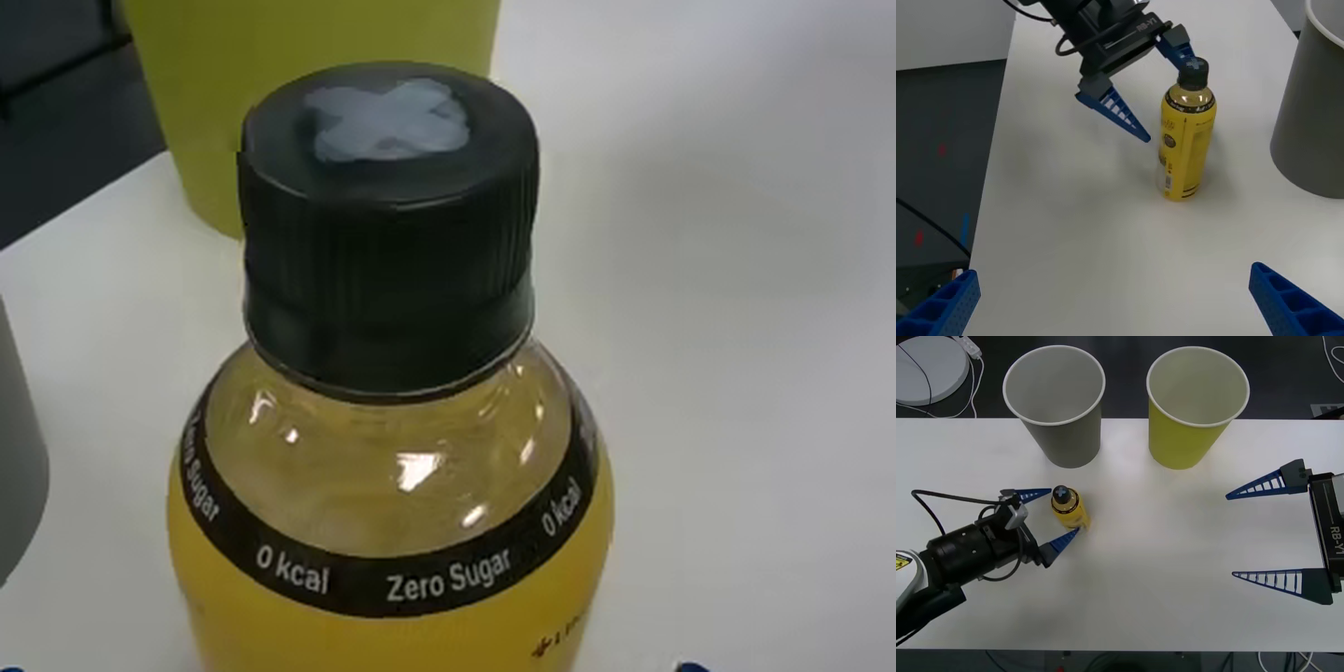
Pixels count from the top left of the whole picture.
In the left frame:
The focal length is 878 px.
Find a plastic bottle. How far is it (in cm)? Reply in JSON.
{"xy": [387, 547], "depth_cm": 9.8}
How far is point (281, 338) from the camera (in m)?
0.091
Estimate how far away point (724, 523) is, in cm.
30.5
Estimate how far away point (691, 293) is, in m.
0.391
